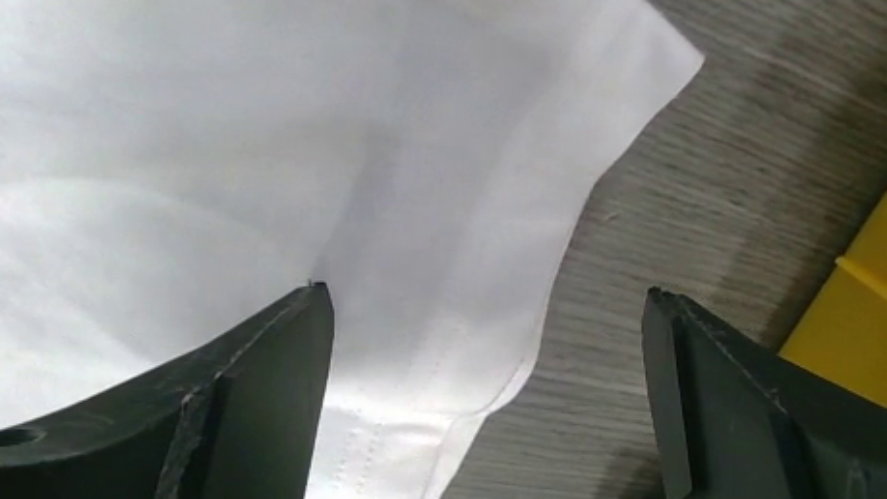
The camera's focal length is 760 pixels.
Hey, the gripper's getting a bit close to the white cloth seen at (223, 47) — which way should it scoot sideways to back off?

right

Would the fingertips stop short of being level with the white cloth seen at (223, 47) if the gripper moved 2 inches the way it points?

no

